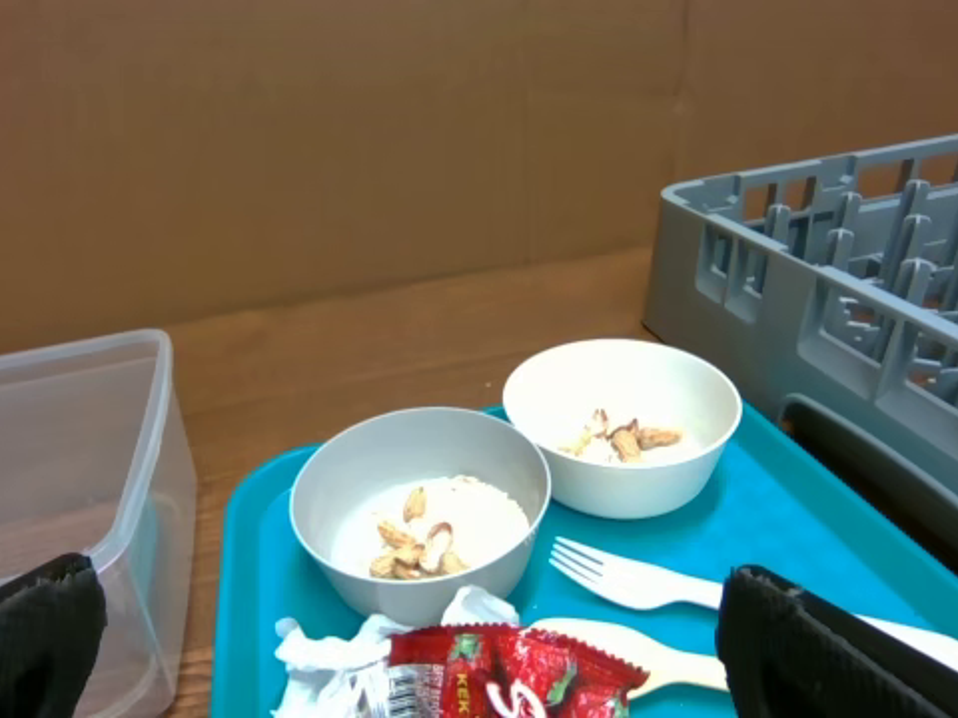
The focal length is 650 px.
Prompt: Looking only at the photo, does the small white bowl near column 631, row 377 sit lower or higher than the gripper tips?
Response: The small white bowl near column 631, row 377 is higher in the photo.

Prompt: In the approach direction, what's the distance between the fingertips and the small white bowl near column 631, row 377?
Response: 28.5cm ahead.

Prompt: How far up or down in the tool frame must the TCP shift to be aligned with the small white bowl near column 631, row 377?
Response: Move the gripper 11.3cm down.

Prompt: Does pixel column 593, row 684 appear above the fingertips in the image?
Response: No.

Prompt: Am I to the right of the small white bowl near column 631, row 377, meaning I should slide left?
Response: No

